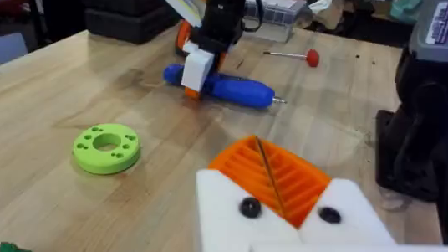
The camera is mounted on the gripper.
Q1. what is distance between the lime-green round disc @ (107, 144) and the blue screwdriver @ (243, 91)
A rough figure will do.
A1. about 24 centimetres

Q2. How wide is the lime-green round disc @ (107, 144), so I know how far to open the claw? A rough figure will do.
A2. about 9 centimetres

Q3. Of the lime-green round disc @ (107, 144) and the blue screwdriver @ (243, 91), which sits deeper in the scene?
A3. the blue screwdriver

